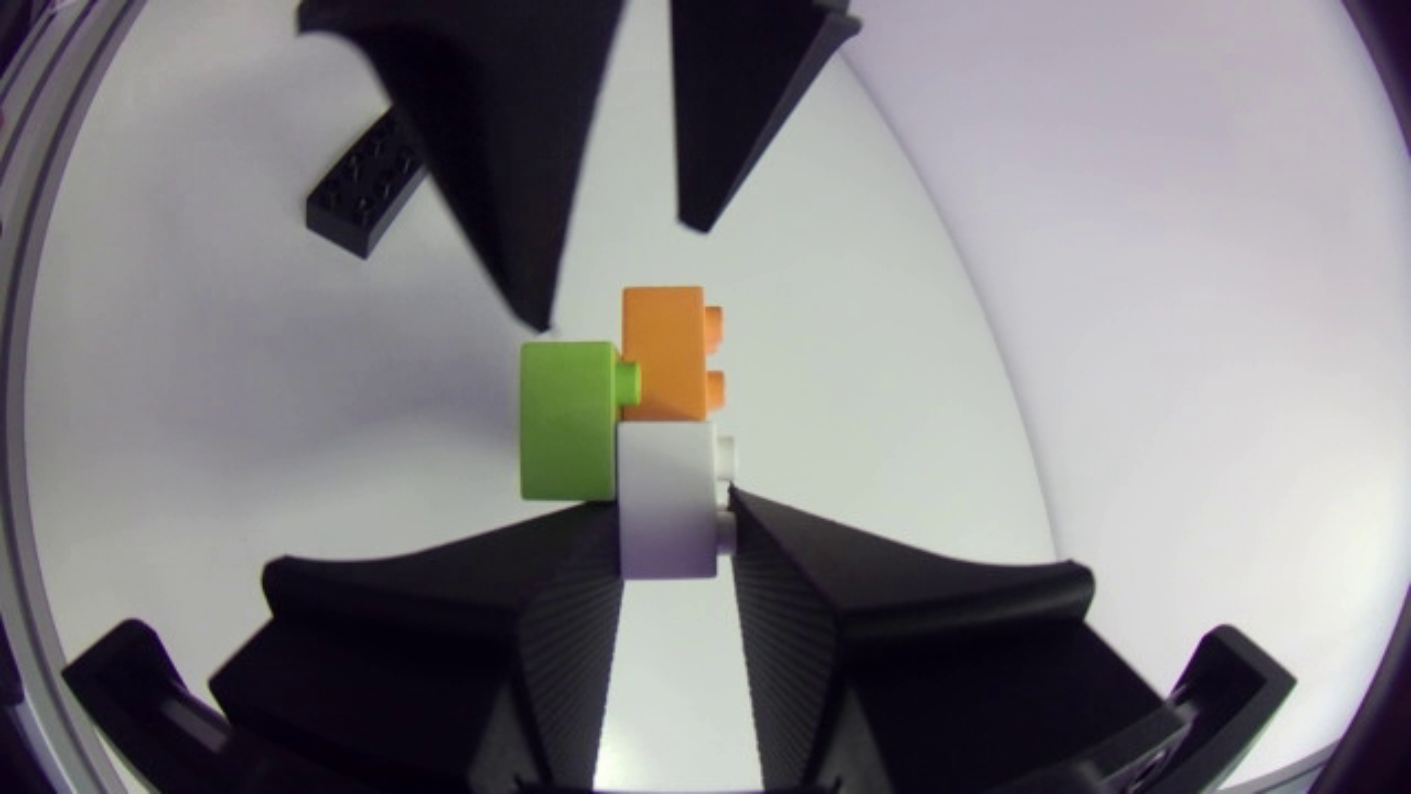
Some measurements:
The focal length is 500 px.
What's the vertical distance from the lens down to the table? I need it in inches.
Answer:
7.1 in
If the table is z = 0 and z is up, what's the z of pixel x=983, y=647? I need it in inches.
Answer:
6.2 in
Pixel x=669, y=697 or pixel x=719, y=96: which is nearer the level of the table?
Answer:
pixel x=669, y=697
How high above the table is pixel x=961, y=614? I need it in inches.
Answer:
6.2 in
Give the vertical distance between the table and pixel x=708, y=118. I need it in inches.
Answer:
4.3 in
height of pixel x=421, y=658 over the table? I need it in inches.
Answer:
4.8 in
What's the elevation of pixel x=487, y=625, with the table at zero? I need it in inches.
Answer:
5.1 in
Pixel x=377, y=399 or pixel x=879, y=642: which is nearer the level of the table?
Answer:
pixel x=377, y=399
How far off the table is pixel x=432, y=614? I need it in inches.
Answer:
5.0 in
